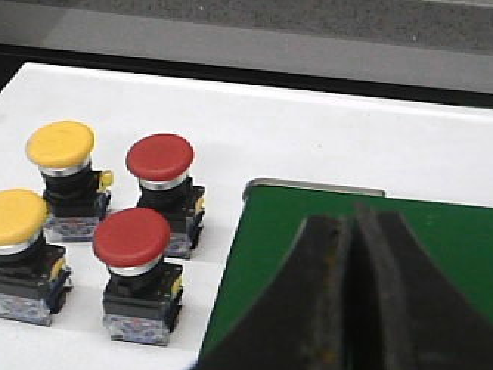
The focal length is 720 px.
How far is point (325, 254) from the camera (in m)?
0.10
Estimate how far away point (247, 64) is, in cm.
59.9
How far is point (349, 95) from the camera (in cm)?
60.2
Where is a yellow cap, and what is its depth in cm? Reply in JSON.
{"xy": [8, 217], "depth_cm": 37.5}
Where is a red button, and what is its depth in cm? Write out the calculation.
Pixel: (132, 238)
Edges: (95, 238), (169, 238)
Size in pixels = 169 - 95 = 74 px
Physical size: about 3.7 cm
Distance = focal length * physical size / size in pixels = 720 * 3.7 / 74 = 36.0 cm
